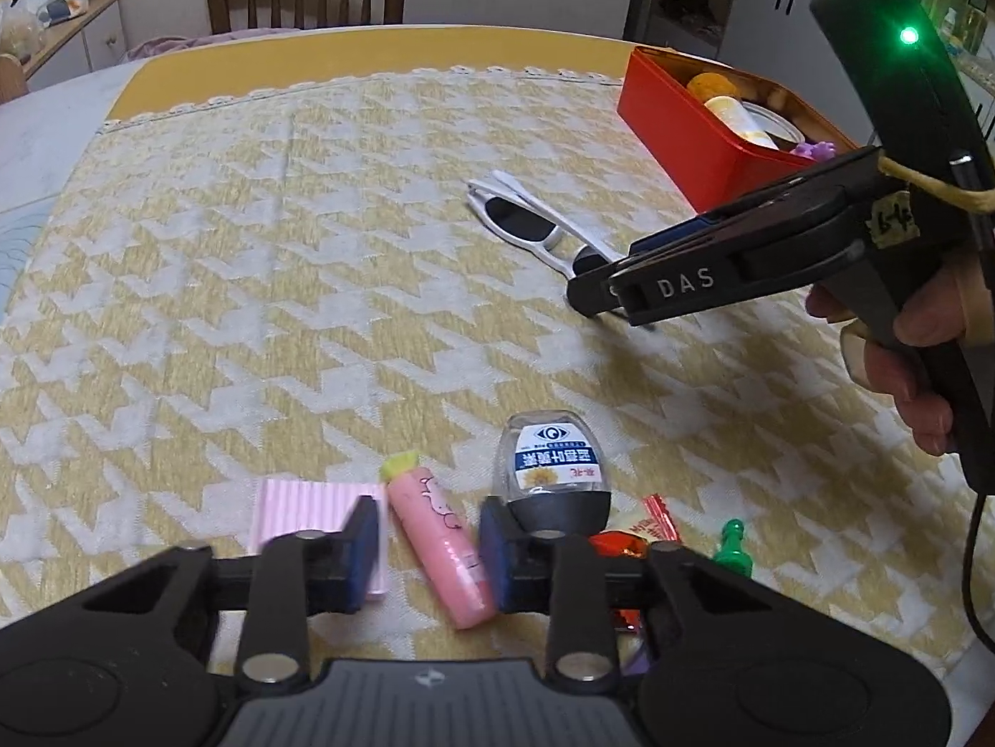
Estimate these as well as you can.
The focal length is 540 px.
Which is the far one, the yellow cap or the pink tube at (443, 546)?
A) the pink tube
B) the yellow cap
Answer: B)
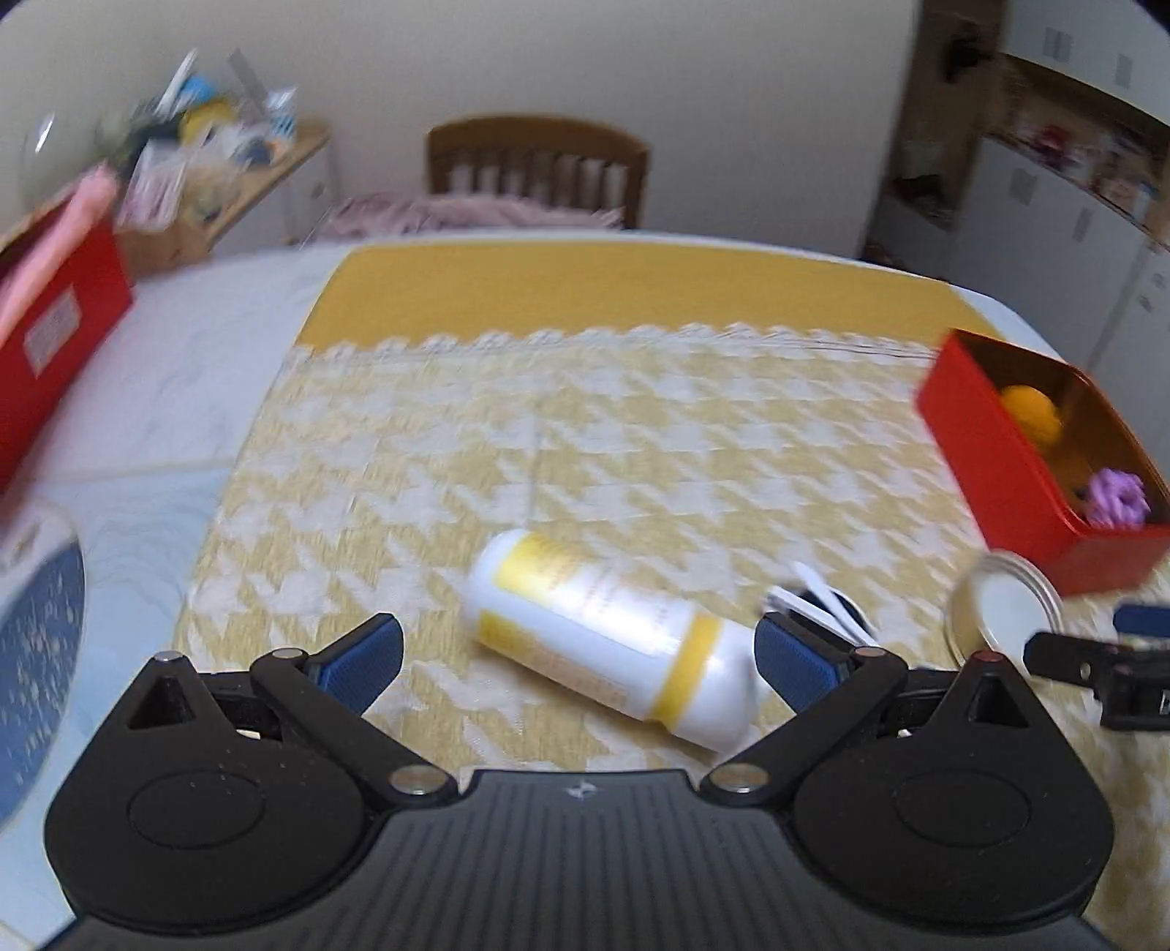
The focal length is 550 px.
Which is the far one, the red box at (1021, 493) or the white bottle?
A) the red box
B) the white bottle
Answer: A)
